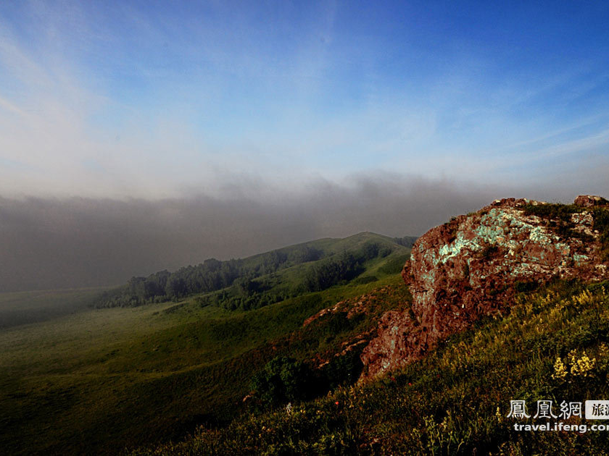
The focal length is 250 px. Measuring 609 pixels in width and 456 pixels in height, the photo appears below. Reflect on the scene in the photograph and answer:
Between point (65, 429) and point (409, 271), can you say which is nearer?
point (409, 271)

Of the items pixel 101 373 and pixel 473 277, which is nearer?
pixel 473 277

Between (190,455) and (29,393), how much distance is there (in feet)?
338

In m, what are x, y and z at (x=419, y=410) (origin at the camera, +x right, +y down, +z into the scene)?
(2.84, 4.54, 6.16)

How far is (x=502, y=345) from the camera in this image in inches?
432

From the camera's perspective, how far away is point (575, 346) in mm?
7829

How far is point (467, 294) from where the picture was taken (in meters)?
17.8

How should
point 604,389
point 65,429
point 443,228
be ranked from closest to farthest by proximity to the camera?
point 604,389 → point 443,228 → point 65,429

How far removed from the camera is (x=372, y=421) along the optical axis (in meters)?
6.44

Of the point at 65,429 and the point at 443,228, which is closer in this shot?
the point at 443,228

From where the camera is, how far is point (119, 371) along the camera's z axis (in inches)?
3036

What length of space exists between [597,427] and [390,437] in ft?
11.2

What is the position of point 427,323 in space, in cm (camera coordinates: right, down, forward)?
(921, 725, 1872)

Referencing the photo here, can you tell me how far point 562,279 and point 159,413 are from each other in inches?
2278

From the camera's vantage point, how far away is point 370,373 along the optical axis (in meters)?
21.4

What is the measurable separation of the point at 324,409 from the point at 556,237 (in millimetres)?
18807

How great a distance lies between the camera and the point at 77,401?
57.8m

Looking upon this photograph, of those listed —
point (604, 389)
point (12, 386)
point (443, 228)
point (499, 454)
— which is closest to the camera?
point (499, 454)

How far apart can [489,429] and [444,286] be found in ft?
53.6

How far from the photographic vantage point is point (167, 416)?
136ft

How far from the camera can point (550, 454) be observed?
390 cm

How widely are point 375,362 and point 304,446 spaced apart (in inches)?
738

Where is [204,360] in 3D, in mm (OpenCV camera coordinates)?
(-29055, 38930, 72082)
